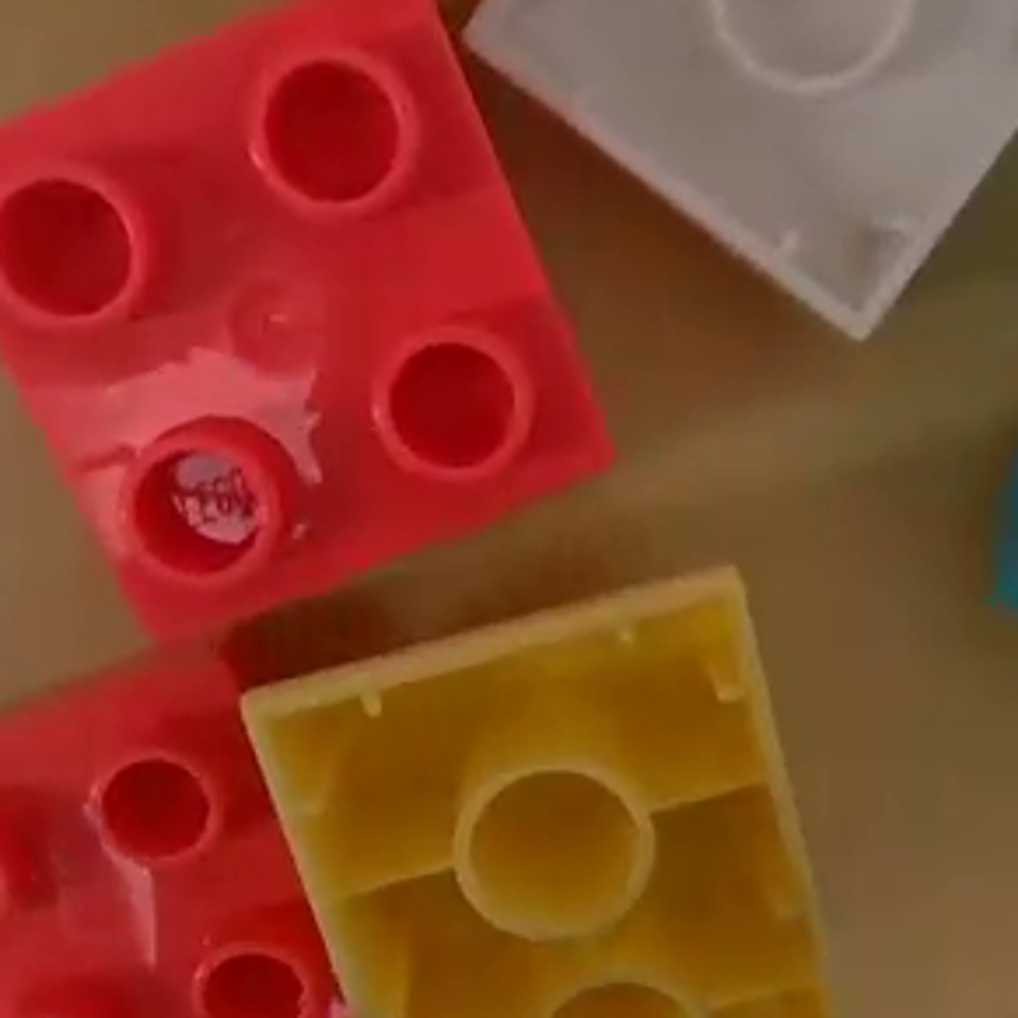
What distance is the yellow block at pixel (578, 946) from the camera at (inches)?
Looks like 3.8 in.
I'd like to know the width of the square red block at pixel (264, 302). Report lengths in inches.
That'd be about 1.3 in.
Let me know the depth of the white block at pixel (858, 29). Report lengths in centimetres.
The camera is 8.7 cm from the white block at pixel (858, 29).
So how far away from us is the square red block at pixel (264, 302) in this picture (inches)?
Maybe 3.2 in.
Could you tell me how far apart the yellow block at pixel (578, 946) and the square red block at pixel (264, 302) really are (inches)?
They're about 1.9 in apart.
